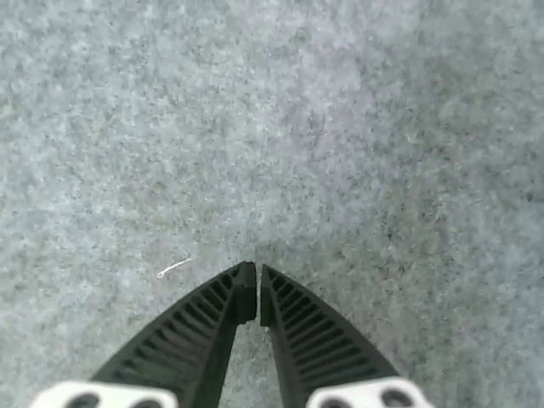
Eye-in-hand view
Q1. Figure out the depth difference between the spot at pixel (250,121) and the closer spot at pixel (347,393)
(in centimetres) Round it.
A1. About 7 cm further away.

Q2. What's the distance to the spot at pixel (429,155) from the camera position, in centimetres? Round it.
A2. It's 15 cm away.

Q3. Is the separation between the spot at pixel (448,165) and the camera under 19 cm?
A3. yes

Q4. Say how far the spot at pixel (62,367) is from the spot at pixel (347,393). (in centimetres) Round it.
A4. Around 11 cm.

